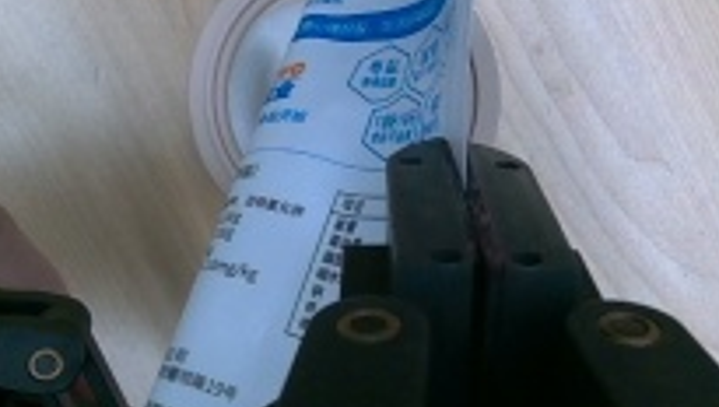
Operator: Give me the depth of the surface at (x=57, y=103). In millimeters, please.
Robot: 278 millimeters
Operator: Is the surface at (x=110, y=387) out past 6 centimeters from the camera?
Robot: yes
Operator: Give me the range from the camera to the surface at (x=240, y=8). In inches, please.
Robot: 7.4 inches
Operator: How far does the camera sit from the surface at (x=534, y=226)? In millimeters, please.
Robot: 91 millimeters
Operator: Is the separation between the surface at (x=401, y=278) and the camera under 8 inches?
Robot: yes
